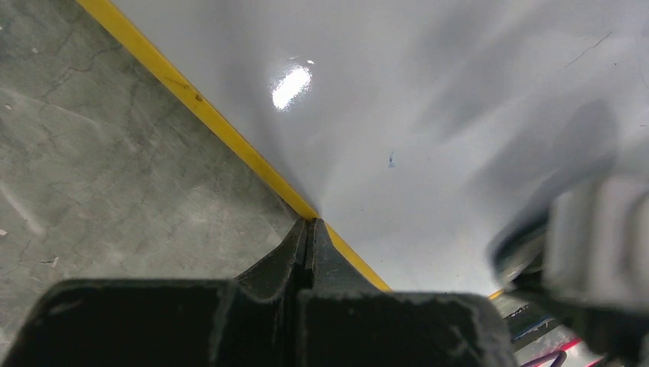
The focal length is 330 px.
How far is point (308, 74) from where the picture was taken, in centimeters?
Approx. 11.0 centimeters
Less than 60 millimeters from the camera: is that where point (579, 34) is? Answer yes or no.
No
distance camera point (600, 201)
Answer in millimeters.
Approx. 98 millimeters
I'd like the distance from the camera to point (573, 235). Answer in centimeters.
Approx. 10.8 centimeters
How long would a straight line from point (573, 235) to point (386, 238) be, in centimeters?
Approx. 8.9 centimeters
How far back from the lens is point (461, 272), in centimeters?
Approx. 23.3 centimeters
